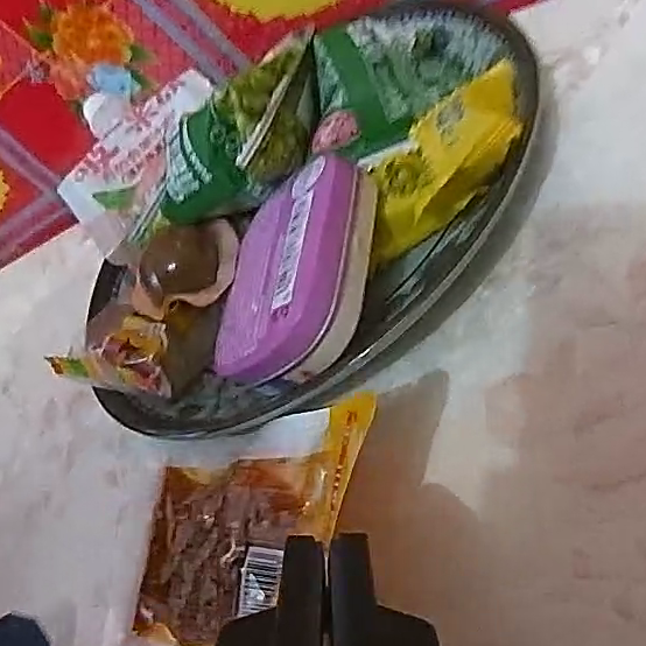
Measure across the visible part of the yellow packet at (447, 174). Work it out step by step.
True size ≈ 2.2 cm
Endpoints: (410, 133), (471, 201)
Size in the image = √((471 - 410)² + (201 - 133)²) = 91 px
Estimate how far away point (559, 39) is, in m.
0.202
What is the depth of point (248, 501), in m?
0.169
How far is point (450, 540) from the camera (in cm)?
14.3
